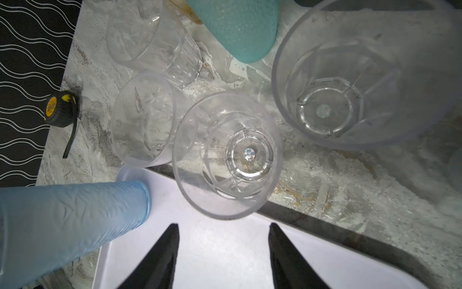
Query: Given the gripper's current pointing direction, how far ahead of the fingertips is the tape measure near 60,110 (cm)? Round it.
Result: 26cm
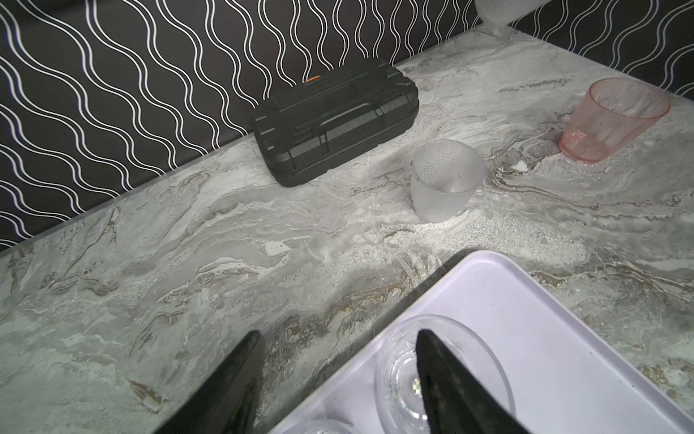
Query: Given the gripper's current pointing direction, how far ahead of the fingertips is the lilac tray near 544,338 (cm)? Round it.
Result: 9cm
